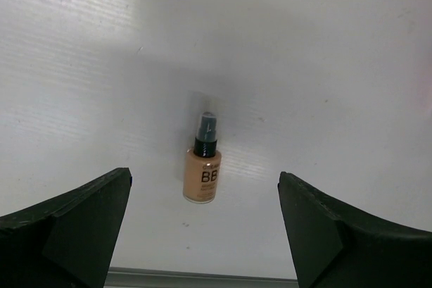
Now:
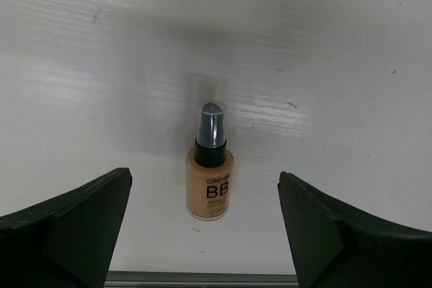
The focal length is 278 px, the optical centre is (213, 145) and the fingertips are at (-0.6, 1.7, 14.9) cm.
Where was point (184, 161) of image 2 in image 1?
[183, 156]
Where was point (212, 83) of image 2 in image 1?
[208, 100]
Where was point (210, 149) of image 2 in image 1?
[206, 143]
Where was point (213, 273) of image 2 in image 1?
[195, 275]
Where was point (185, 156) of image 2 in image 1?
[184, 153]
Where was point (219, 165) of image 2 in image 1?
[212, 156]
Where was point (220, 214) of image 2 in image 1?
[210, 198]
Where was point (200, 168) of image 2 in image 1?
[197, 158]
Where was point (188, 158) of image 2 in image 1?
[186, 152]
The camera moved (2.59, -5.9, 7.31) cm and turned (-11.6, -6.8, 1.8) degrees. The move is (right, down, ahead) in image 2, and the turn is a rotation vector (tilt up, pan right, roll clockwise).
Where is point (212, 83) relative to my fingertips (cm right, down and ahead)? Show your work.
Match in image 1: (208, 100)
Lens distortion: small
With the camera's turn undone = (208, 100) rotated by (11.6, 6.8, -1.8) degrees = (239, 39)
Parallax in y = 39 - 83 = -44 px
Pixels from centre = 39 - 145 = -106 px
Depth = (focal length · move down - pixels from centre · move ahead) / parallax = (278 · (-5.9) - (-106) · 7.31) / (-44) = (-1640.2 - (-774.86)) / (-44) = -865.34 / (-44) = 19.7 cm
Right of the camera = (x - centre x) · depth / focal length = (212 - 213) · 19.7 / 278 = -0.1 cm
Down from the camera = (y - centre y) · depth / focal length = (83 - 145) · 19.7 / 278 = -4.4 cm
Offset = (right, down, depth) - fingertips = (-0.1, -4.4, 19.7) - (-0.6, 1.7, 14.9) = (0.5, -6.1, 4.8) cm
Would closing now pinch that exact spot? no
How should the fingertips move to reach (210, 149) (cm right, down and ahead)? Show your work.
Match in image 1: (206, 143)
Lens distortion: small
With the camera's turn undone = (206, 143) rotated by (11.6, 6.8, -1.8) degrees = (238, 85)
Parallax in y = 85 - 149 = -64 px
Pixels from centre = 85 - 145 = -60 px
Depth = (focal length · move down - pixels from centre · move ahead) / parallax = (278 · (-5.9) - (-60) · 7.31) / (-64) = (-1640.2 - (-438.6)) / (-64) = -1201.6 / (-64) = 18.8 cm
Right of the camera = (x - centre x) · depth / focal length = (210 - 213) · 18.8 / 278 = -0.2 cm
Down from the camera = (y - centre y) · depth / focal length = (149 - 145) · 18.8 / 278 = 0.3 cm
Offset = (right, down, depth) - fingertips = (-0.2, 0.3, 18.8) - (-0.6, 1.7, 14.9) = (0.4, -1.4, 3.9) cm
Would closing now pinch that exact spot? no
